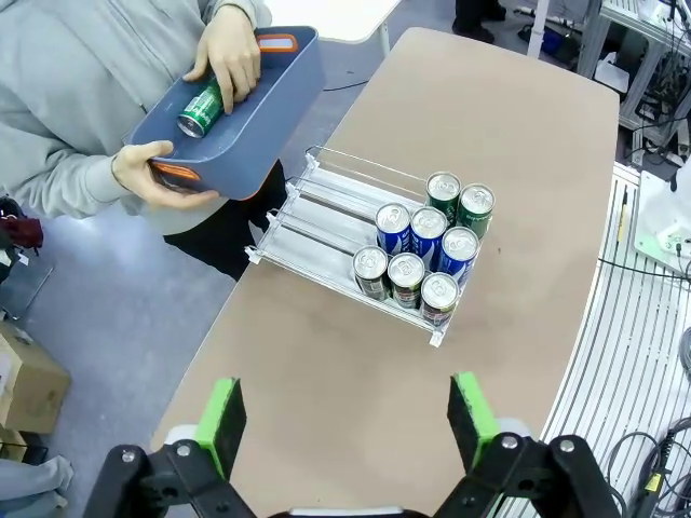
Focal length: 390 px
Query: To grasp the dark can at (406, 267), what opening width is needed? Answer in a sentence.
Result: From the image, the width of the dark can at (406, 267) is estimated at 4.5 cm.
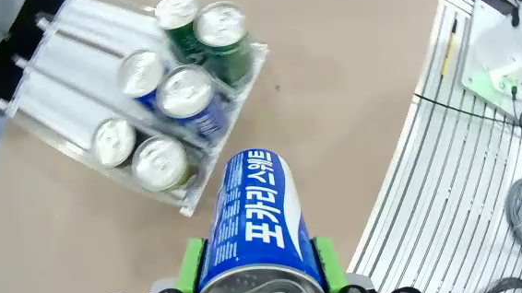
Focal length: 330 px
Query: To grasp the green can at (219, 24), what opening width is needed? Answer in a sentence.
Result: From the image, the width of the green can at (219, 24) is estimated at 4.7 cm.
